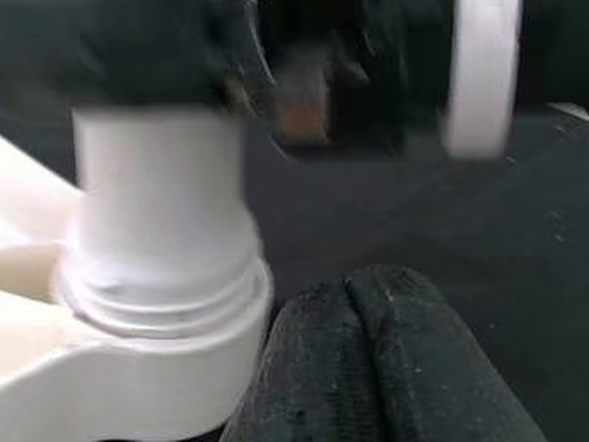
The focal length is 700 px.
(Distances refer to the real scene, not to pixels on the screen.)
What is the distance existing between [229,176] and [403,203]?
0.168 metres

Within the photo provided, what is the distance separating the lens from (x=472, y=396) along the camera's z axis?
2.61 inches

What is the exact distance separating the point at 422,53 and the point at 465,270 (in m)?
0.189

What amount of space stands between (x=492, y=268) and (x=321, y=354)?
0.243 meters

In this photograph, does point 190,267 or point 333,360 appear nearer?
point 333,360

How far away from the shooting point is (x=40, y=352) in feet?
0.640

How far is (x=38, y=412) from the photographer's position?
17.9cm

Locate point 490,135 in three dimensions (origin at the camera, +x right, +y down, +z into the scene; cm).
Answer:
(3.8, -1.6, 13.3)

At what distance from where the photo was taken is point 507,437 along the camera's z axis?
0.205 ft

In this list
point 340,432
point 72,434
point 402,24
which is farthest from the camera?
point 72,434

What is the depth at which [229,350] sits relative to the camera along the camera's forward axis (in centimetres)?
20.7

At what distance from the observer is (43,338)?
0.195 m

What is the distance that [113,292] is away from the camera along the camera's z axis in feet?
0.640

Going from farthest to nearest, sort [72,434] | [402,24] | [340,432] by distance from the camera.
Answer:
[72,434] > [402,24] > [340,432]

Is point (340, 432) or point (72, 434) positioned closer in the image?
point (340, 432)

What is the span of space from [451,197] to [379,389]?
29.6 centimetres

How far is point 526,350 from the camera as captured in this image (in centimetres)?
25.7

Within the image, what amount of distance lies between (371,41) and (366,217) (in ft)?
0.678

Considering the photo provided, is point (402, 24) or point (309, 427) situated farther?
point (402, 24)

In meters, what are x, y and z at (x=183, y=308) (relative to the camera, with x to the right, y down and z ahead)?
(-0.032, 0.025, 0.198)

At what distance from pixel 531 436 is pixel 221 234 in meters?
0.140

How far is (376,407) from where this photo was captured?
6.8 cm

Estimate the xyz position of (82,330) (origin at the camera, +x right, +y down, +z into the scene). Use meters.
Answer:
(-0.059, 0.030, 0.193)
